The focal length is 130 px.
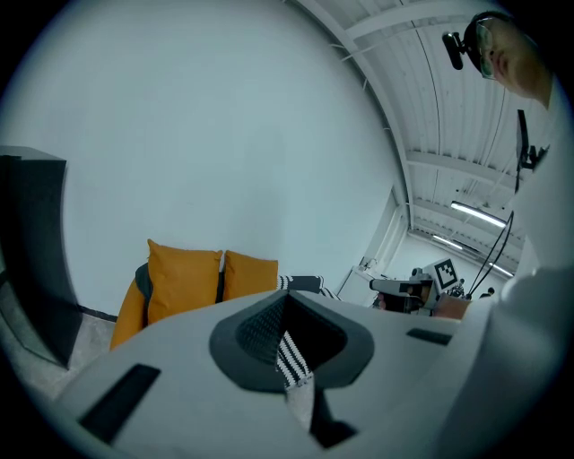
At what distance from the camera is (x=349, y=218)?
54.82 inches

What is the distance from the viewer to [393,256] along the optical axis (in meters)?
4.593

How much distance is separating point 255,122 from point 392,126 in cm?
166.6

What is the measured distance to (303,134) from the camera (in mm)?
767

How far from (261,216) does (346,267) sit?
158.0cm

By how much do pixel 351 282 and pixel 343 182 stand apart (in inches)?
62.38

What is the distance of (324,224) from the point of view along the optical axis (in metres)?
1.185

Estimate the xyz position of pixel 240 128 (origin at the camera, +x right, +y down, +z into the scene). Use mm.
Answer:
(-226, -511, 573)

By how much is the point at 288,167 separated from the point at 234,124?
395 mm

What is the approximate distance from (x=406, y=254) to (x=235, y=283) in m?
6.535

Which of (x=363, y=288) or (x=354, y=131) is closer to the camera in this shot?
(x=354, y=131)

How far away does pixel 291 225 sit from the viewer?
97.6cm

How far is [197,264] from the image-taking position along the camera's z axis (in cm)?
57.1

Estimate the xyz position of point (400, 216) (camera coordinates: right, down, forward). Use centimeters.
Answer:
(329.0, -35.5, 315.5)

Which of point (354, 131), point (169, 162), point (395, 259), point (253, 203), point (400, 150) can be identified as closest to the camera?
point (169, 162)

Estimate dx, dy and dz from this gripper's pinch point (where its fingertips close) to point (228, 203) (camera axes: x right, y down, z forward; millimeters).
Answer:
(-315, -188, 577)

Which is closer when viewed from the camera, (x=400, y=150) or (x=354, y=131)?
(x=354, y=131)

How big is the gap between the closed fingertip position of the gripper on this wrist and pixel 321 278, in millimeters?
1449

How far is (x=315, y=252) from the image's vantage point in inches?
49.58

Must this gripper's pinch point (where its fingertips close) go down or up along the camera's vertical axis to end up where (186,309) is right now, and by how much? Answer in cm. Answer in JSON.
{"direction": "down", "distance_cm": 31.6}

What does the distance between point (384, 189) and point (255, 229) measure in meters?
1.981

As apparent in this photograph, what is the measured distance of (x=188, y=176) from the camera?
0.528m

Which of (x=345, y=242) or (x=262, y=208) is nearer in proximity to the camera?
(x=262, y=208)

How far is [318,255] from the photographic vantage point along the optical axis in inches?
51.73

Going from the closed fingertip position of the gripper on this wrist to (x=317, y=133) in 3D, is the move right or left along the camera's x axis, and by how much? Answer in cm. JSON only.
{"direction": "right", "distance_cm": 21.4}

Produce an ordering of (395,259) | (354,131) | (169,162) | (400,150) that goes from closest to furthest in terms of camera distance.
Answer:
(169,162)
(354,131)
(400,150)
(395,259)

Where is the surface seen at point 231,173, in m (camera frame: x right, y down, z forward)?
(-0.277, -0.288, 0.641)
